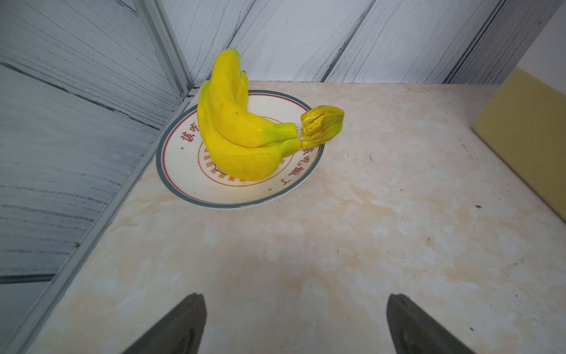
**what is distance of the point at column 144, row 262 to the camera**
It's 0.176 m away.

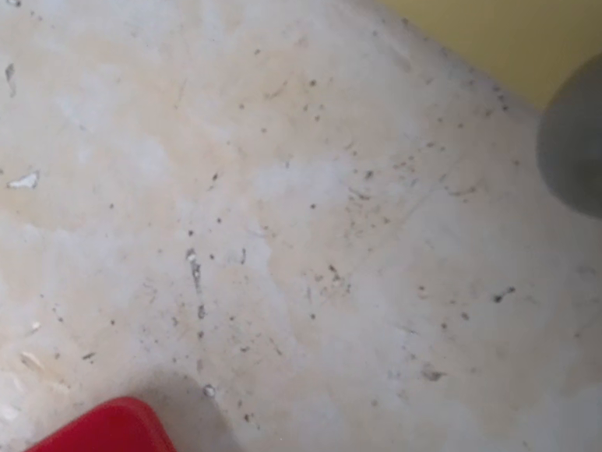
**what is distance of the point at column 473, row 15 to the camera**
It's 0.123 m away.

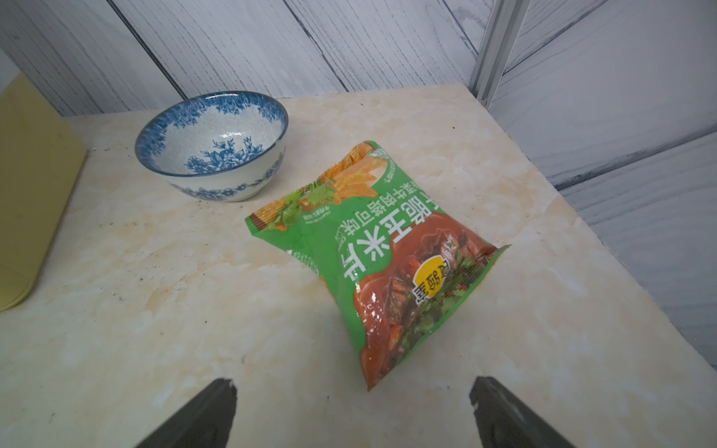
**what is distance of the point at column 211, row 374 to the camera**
It's 0.150 m away.

